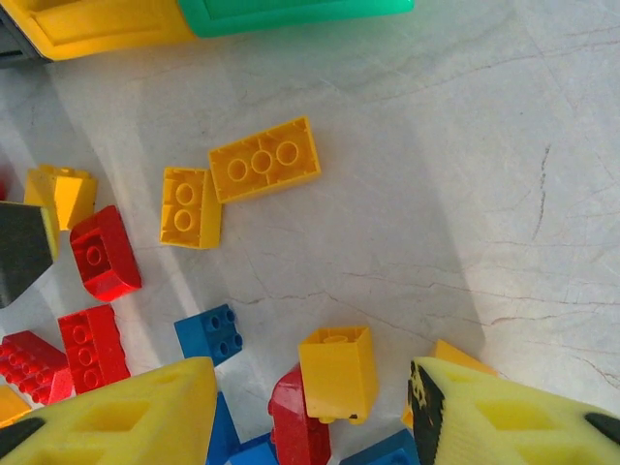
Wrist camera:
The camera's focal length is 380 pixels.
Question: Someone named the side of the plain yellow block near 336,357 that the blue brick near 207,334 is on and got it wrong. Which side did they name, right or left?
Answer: Right

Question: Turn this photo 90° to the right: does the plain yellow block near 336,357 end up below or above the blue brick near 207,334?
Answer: Below

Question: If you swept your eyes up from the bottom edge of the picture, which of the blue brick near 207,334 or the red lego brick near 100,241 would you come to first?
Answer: The blue brick

